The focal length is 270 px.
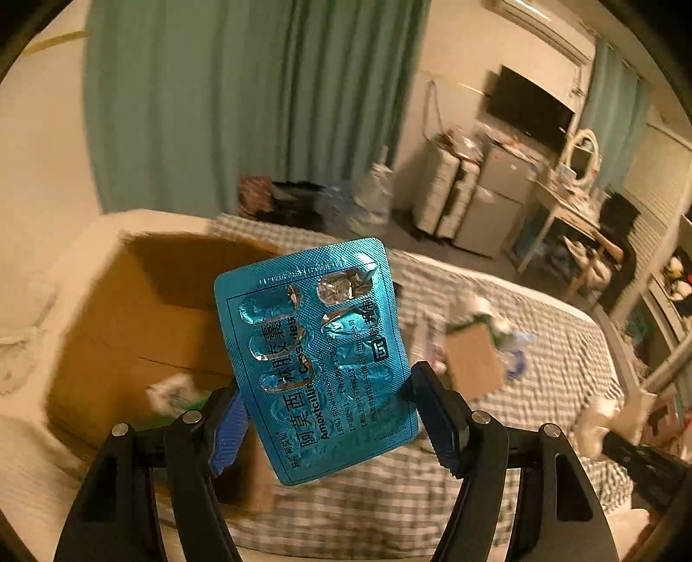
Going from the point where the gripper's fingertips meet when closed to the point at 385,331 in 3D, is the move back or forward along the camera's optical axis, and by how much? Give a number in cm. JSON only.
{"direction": "back", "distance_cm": 2.7}

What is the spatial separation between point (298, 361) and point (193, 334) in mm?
320

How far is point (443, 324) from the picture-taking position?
1.335ft

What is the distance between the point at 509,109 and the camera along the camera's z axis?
4.091 feet

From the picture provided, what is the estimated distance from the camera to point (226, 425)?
0.241ft

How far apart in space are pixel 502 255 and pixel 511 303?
1.718 m

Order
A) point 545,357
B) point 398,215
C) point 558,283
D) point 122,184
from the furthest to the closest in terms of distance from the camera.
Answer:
1. point 398,215
2. point 558,283
3. point 122,184
4. point 545,357

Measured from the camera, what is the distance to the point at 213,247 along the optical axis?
0.283 metres

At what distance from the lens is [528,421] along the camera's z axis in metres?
0.320

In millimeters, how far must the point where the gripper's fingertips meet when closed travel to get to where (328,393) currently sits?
33

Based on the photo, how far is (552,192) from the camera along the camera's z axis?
1.341 meters

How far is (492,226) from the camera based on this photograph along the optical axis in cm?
158.5

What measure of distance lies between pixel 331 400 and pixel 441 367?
1.000ft

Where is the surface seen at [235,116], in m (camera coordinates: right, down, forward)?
(-0.501, -0.895, 1.041)

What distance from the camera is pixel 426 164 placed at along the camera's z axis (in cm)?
162.2

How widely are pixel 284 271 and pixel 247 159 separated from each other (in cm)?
176.8

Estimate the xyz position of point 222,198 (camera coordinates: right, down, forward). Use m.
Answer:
(-0.598, -0.517, 1.255)

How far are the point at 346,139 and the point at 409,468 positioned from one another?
6.721ft

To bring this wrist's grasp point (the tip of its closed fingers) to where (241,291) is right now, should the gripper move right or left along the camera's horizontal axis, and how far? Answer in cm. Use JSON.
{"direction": "left", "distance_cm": 3.5}

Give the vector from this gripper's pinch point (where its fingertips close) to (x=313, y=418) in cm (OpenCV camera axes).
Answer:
(-0.8, 1.3, -3.4)

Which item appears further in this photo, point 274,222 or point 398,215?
point 398,215

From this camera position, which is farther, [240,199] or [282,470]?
[240,199]

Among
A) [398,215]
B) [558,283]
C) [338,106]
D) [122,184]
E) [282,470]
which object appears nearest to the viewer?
[282,470]

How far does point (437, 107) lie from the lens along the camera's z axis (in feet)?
4.699

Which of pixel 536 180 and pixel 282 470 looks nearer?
pixel 282 470

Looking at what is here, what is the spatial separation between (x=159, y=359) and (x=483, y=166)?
1.799 metres

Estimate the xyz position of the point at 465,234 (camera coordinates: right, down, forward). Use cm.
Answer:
(90.1, -43.1, 167.1)
